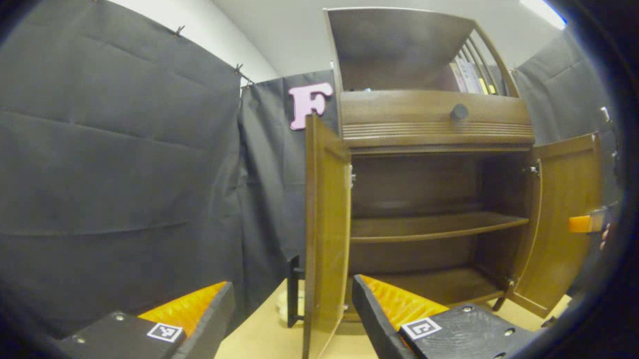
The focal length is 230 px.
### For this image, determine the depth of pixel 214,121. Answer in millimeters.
Roughly 1154 millimeters.

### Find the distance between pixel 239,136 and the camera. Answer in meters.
Pixel 239,136 sits about 1.37 meters away.

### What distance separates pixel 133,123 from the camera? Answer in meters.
Roughly 0.64 meters.

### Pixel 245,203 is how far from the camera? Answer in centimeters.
Roughly 126 centimeters from the viewpoint.

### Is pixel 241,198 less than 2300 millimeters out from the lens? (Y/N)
Y

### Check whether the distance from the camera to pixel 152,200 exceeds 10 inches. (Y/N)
Y

